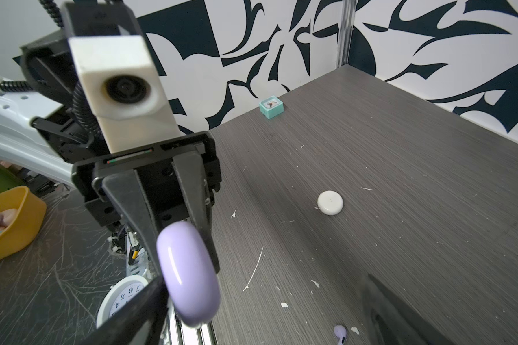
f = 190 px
Operator: Relative to the hand, does the pale purple case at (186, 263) fall on the left or right?
Robot: left
Operator: If the gripper moves 2 inches in the direction it points, is it still short of the pale purple earbud at (340, 331), or not? (Y/N)
Robot: Y
Operator: What's the camera's distance to the pale purple case (inches)?
Robot: 3.7 inches
Operator: Does the pale purple earbud at (340, 331) appear on the left or right relative to the tool tip?
Robot: right
Operator: Give the vertical distance between the gripper's pointing direction and the pale purple earbud at (340, 331) in the hand-mounted camera view. [inches]
Robot: down by 8.7 inches
